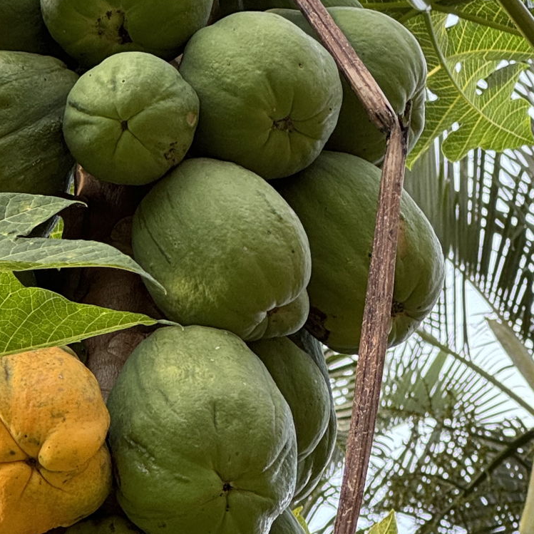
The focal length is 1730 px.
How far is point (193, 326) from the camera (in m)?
1.258
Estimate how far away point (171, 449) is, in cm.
118.8
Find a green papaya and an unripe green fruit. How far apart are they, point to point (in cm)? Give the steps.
Green papaya: at (201, 445), depth: about 118.3 cm
Unripe green fruit: at (219, 247), depth: about 125.1 cm
Offset across the image: about 13.8 cm
Depth offset = 125.1 - 118.3 = 6.8 cm
Total distance = sqrt(offset across the image^2 + depth offset^2) = sqrt(13.8^2 + 6.8^2) = 15.4 cm
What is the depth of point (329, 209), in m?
1.350
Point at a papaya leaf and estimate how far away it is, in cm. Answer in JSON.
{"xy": [7, 234], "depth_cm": 114.2}
